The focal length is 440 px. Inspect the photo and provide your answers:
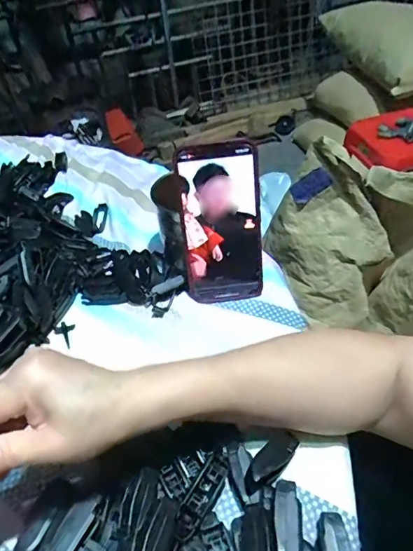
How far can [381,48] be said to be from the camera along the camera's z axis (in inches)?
59.80

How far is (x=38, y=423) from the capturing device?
24.8 cm

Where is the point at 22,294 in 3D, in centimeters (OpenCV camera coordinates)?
(-18.0, 1.9, 42.7)

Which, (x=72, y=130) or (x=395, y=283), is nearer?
(x=395, y=283)

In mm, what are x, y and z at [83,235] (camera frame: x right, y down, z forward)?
(-150, -48, 533)

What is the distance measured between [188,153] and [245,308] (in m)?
0.16

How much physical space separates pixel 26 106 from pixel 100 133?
42.4cm

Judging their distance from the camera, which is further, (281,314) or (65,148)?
(65,148)

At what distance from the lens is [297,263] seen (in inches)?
42.94

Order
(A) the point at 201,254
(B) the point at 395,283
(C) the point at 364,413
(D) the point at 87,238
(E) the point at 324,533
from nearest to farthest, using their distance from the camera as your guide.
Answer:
(E) the point at 324,533 → (C) the point at 364,413 → (A) the point at 201,254 → (D) the point at 87,238 → (B) the point at 395,283

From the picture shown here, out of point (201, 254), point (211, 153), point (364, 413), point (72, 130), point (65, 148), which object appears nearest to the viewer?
point (364, 413)

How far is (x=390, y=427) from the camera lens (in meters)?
0.33

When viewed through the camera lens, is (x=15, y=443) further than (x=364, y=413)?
No

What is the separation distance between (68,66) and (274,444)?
279.2 cm

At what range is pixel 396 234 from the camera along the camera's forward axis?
1159 millimetres

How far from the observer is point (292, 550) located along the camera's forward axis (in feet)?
0.85

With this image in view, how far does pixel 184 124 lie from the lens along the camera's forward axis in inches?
103.09

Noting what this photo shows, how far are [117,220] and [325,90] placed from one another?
1.91 meters

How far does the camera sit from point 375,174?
3.287 ft

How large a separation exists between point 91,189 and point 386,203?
72.0cm

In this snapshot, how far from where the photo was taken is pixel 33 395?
24.3 cm

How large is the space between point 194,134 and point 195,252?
7.667 feet

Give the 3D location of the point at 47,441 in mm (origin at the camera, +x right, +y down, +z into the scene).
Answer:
(-88, 93, 243)
